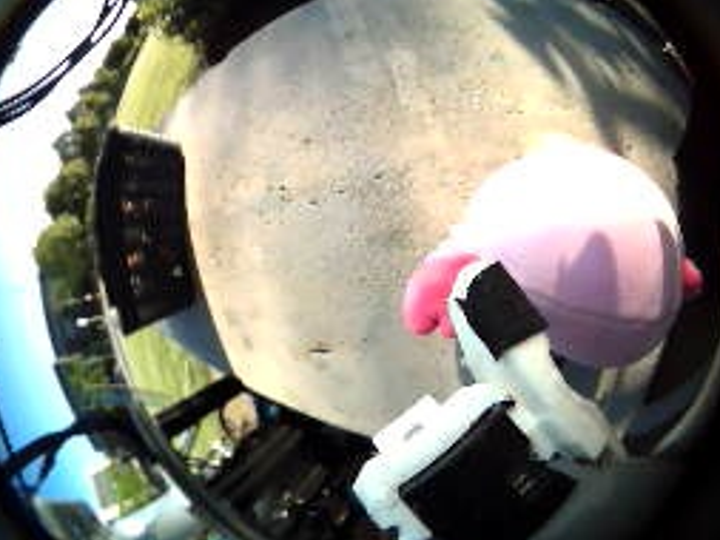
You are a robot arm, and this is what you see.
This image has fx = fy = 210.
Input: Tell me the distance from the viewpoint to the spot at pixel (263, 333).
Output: 25.8 centimeters
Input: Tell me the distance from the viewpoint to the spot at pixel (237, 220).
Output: 23.8 centimeters
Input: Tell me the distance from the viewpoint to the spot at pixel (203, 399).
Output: 36.2 centimeters
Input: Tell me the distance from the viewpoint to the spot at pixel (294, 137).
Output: 19.0 centimeters
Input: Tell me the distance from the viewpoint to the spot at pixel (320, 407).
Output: 24.7 centimeters
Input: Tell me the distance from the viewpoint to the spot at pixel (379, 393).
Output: 20.5 centimeters
